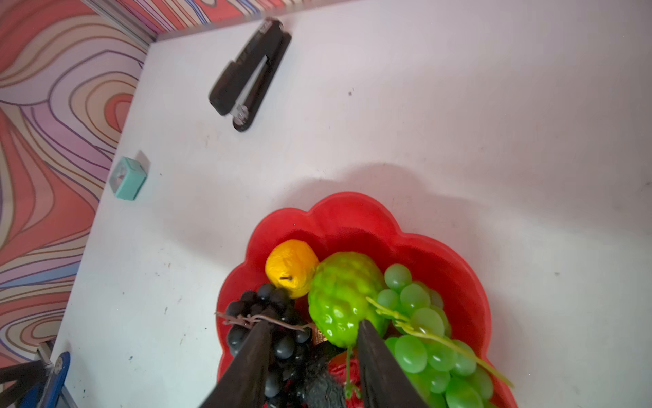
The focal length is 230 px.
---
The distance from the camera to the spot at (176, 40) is 494mm.
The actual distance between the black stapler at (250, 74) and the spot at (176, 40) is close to 315mm.
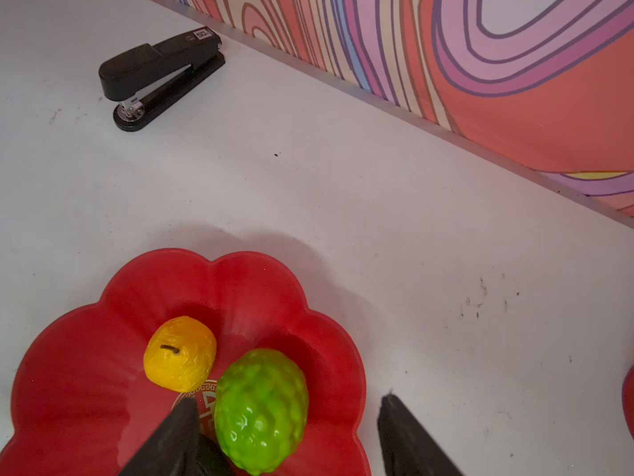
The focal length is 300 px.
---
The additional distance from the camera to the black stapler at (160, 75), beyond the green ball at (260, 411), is 123mm.
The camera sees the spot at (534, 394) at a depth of 302mm.
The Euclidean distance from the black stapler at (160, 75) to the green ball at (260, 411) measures 324mm.
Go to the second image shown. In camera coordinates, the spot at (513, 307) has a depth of 330mm.
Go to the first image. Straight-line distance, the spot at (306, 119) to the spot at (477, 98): 188mm.
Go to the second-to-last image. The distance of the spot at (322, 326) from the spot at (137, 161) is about 495mm.
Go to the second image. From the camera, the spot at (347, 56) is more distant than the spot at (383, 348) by 115mm.
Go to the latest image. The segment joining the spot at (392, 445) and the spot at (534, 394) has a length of 298mm.
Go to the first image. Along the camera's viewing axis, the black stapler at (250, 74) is 320mm out.
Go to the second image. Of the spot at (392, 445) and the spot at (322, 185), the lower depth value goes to the spot at (392, 445).
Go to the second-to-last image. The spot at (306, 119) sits 305mm from the camera.
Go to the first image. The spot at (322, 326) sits 180mm from the camera.
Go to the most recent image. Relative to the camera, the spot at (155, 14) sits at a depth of 389mm.
